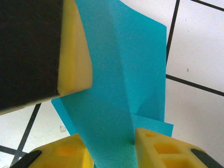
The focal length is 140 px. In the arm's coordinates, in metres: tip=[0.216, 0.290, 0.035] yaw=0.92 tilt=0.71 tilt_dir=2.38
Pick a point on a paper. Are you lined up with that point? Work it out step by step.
Paper: pixel (133, 70)
Going straight down, the gripper lands at: (111, 133)
Error right in the image ≈ 0.020 m
Error up in the image ≈ 0.055 m
Image right, in the arm's axes = (cos(yaw), sin(yaw)) = (cos(0.92), sin(0.92)) = (0.606, 0.796)
Image up, in the arm's axes = (-sin(yaw), cos(yaw)) = (-0.796, 0.606)
Move = error right × image right + error up × image up = 0.020 × (0.606, 0.796) + 0.055 × (-0.796, 0.606) = (-0.032, 0.049) m
Target = tip + move = (0.216, 0.290) + (-0.032, 0.049) = (0.184, 0.339) m
Length of the move = √((-0.032)² + 0.049²) = 0.059 m
Lined up (within 0.02 m)? 0.059 ≥ 0.02, so no
